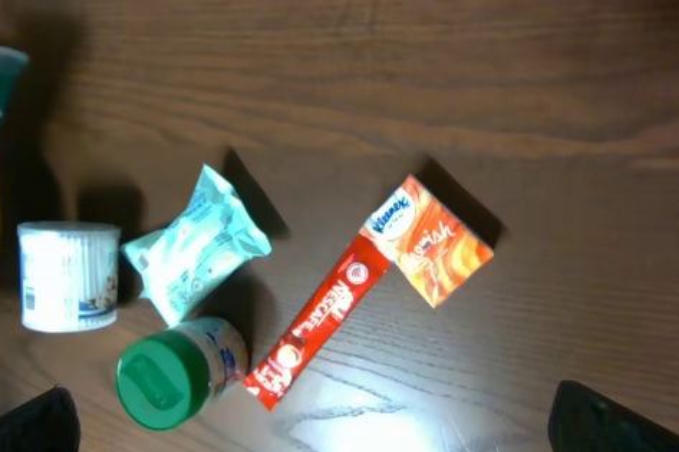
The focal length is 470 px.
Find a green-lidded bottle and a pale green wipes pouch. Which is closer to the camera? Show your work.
Green-lidded bottle: pixel (184, 363), depth ≈ 31.1 cm
Pale green wipes pouch: pixel (184, 259), depth ≈ 36.6 cm
Compare the depths: 31.1 < 36.6
Closer: green-lidded bottle
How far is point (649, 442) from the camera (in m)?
0.069
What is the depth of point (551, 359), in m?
0.301
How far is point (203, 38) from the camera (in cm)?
38.0
